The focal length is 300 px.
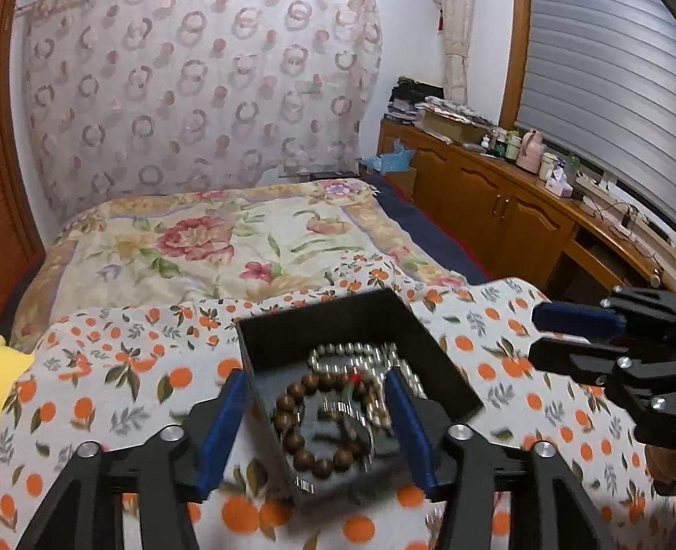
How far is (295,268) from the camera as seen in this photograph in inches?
32.36

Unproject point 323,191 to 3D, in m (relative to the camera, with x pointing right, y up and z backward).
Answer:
(-0.057, 0.363, -1.278)

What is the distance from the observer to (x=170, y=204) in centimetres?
105.7

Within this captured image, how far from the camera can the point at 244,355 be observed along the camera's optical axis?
0.602ft

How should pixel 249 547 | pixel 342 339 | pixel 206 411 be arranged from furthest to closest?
1. pixel 342 339
2. pixel 249 547
3. pixel 206 411

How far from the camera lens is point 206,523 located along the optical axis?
0.128m

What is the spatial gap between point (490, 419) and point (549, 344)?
5.63 inches

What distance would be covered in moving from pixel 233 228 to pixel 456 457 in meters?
0.998

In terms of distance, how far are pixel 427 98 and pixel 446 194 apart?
61.2 centimetres

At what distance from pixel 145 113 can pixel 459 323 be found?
1889mm

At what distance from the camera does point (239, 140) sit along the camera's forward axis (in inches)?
67.10

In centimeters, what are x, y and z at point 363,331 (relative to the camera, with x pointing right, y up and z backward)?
(2.3, -4.9, -26.0)

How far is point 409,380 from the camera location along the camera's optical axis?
0.216m

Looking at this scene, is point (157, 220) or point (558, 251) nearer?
point (157, 220)

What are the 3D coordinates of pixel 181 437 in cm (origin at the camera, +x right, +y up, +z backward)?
(-4.3, -4.5, -6.7)

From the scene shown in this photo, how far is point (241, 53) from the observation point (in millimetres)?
1377

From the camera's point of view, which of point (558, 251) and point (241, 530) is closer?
point (241, 530)

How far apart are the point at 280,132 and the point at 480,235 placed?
1356 mm

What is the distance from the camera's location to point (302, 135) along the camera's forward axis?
1852 millimetres

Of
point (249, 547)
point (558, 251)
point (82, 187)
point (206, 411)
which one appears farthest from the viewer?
point (82, 187)

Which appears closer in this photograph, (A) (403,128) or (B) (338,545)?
(B) (338,545)

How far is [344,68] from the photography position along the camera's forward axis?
1.653 m

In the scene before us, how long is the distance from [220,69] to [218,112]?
0.280 meters
